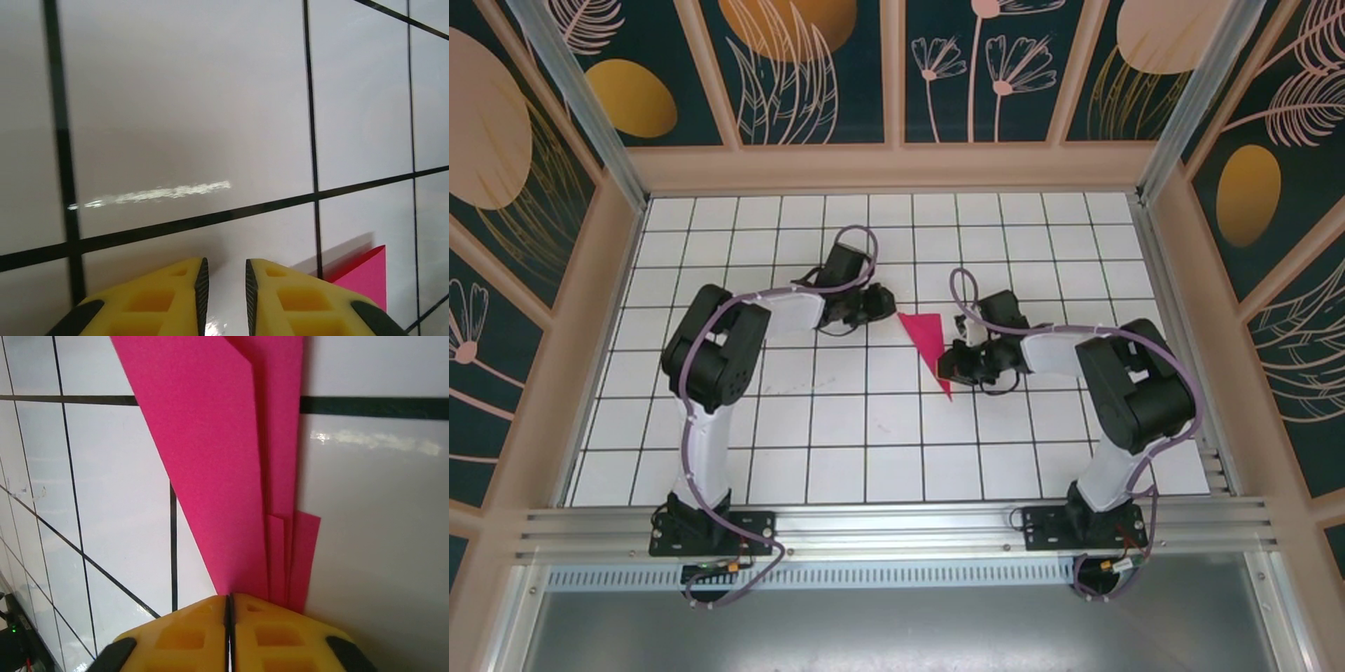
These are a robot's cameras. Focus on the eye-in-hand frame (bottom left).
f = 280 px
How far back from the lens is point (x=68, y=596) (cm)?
Depth: 24.0cm.
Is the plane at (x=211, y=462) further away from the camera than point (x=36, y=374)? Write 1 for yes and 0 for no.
0
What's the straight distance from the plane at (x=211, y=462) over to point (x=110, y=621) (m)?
I get 0.151m.
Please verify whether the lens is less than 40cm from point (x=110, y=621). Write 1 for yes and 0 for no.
1
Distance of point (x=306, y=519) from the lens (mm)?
Looks like 72mm.
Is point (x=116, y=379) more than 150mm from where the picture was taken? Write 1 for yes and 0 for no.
0
